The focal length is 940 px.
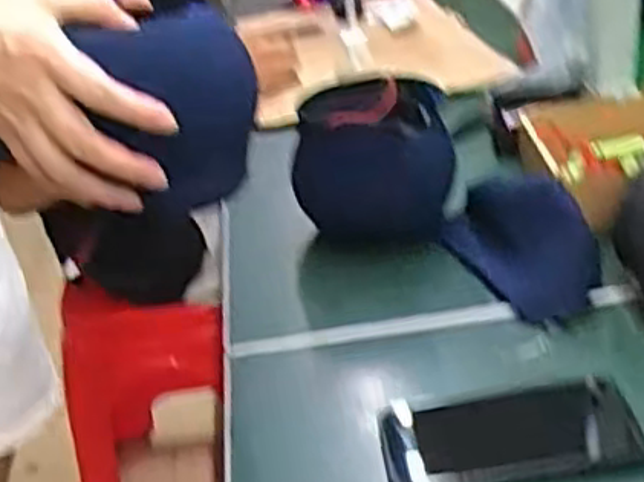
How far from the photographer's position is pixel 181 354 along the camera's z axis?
1.365 metres

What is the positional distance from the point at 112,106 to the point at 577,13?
30.59 inches

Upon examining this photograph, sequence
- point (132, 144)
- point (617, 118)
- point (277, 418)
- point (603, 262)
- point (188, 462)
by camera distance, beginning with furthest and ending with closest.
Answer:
point (188, 462), point (617, 118), point (603, 262), point (277, 418), point (132, 144)

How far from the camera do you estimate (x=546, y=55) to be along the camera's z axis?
1.175m

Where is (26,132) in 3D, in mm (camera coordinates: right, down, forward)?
(-162, -59, 520)

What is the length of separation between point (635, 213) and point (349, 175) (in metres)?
0.242

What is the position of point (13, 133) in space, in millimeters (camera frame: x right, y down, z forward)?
(-171, -59, 524)

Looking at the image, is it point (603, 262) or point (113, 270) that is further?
point (113, 270)

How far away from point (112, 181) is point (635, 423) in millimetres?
328

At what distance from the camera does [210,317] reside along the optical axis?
131.9cm

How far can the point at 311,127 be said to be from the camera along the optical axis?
31.65 inches

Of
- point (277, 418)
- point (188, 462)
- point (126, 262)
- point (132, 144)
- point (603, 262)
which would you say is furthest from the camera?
point (188, 462)

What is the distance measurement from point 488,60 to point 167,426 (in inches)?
38.37

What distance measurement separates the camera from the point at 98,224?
1250mm

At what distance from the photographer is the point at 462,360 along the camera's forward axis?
0.623m

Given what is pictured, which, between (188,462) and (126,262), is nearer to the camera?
(126,262)

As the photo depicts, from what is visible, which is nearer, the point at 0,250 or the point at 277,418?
the point at 277,418

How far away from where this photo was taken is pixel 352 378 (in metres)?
0.624

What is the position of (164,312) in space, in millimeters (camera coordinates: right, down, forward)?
(-222, 101, 1331)

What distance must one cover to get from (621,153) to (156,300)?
0.697 meters

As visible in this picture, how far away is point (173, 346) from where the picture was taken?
1361 mm

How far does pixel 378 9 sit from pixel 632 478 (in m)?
0.976

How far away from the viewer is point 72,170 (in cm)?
53.5
